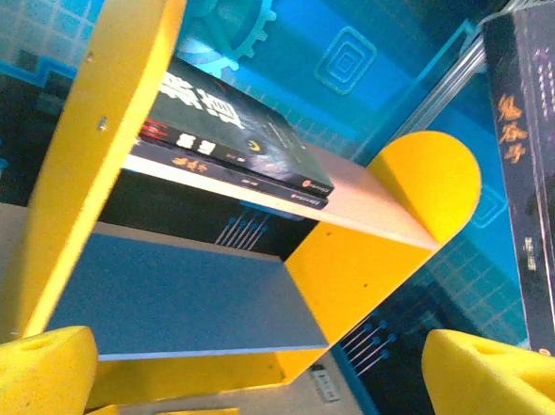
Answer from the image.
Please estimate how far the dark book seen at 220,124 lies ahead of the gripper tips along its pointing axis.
The axial distance from the jaws to the dark book seen at 220,124 is 25.0 centimetres.
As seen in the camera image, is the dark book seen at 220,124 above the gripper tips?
Yes.
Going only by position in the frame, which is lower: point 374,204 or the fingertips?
The fingertips are lower in the frame.
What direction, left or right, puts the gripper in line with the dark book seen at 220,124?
For alignment with the dark book seen at 220,124, the direction of travel is left.
